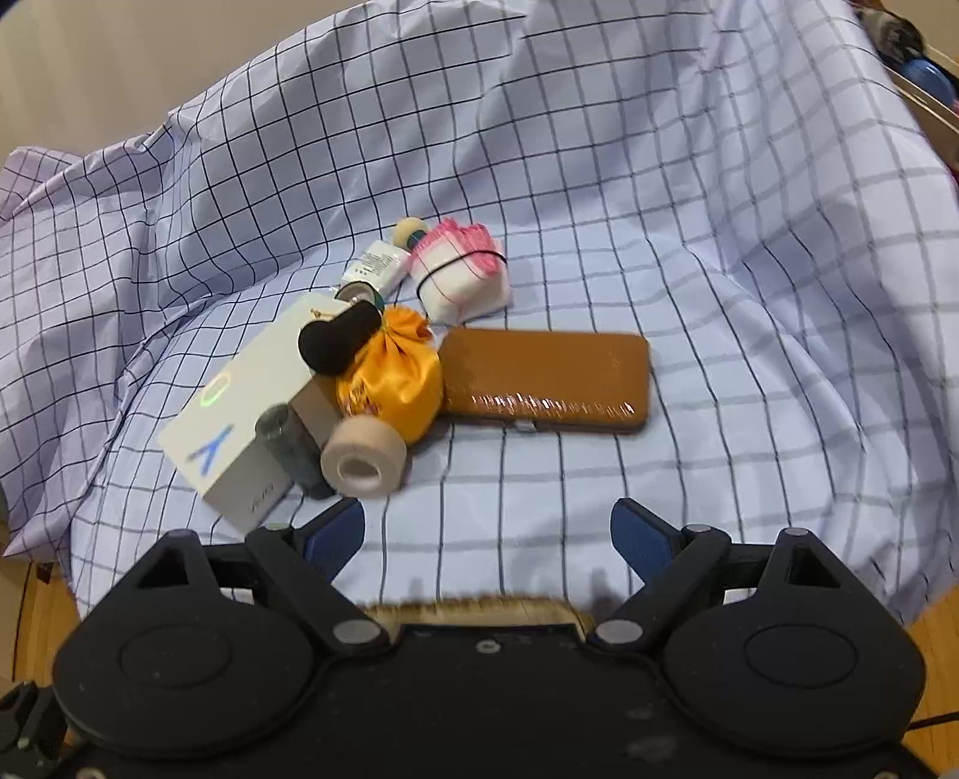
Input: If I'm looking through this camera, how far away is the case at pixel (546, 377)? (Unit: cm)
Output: 29.4 centimetres
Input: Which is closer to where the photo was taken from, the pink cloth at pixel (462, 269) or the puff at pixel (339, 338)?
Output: the puff
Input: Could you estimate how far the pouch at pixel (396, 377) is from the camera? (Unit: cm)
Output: 26.8 centimetres
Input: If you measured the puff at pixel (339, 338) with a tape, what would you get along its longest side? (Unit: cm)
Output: 5.6 centimetres
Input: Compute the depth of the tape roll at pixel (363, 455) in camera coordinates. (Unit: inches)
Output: 9.9 inches
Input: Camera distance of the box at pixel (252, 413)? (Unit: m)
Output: 0.268 metres
